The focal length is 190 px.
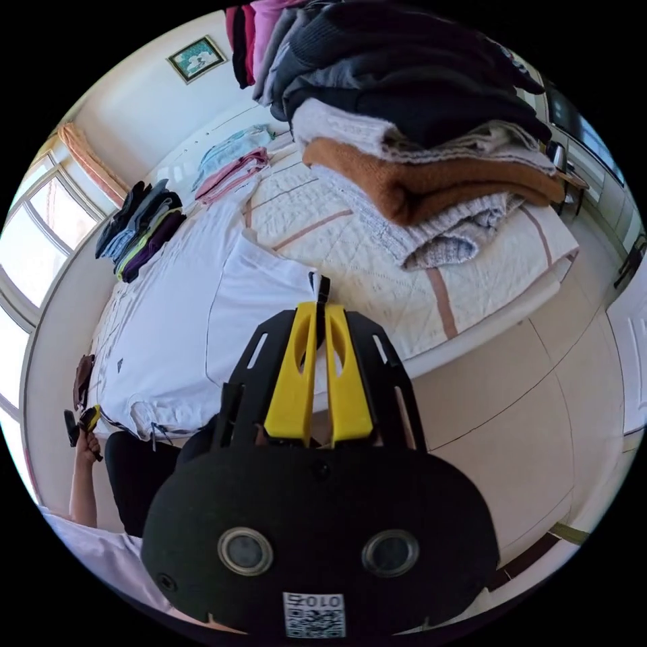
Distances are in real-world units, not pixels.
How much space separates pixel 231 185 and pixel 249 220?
412 millimetres

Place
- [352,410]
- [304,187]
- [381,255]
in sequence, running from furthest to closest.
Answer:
[304,187]
[381,255]
[352,410]

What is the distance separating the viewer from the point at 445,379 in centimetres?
65.4

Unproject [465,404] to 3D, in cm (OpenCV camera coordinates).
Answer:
(54.8, 28.3, 59.0)

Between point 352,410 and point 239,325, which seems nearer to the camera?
point 352,410

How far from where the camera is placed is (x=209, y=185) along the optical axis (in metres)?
0.492

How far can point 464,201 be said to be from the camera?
0.395ft

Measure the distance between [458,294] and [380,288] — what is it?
82 millimetres

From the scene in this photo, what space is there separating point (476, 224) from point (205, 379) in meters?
0.343

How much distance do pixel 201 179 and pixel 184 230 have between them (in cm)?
125.6

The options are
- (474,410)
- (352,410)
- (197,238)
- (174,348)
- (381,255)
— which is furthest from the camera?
(474,410)

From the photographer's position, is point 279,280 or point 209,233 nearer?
point 279,280

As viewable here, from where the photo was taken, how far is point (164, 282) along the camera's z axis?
353mm

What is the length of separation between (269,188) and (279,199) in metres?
0.114

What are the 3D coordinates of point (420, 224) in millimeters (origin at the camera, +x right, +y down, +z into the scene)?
(86, -96, 141)

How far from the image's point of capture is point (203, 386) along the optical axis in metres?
0.204

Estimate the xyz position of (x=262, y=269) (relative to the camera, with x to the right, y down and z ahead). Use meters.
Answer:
(-0.076, -0.076, 0.217)

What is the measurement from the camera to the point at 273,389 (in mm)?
72

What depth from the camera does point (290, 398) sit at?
0.069 metres

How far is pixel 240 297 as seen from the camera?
0.708 ft

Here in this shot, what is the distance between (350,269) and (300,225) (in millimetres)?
118

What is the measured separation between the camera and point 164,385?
0.731 feet

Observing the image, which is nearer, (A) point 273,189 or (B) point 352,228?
(B) point 352,228
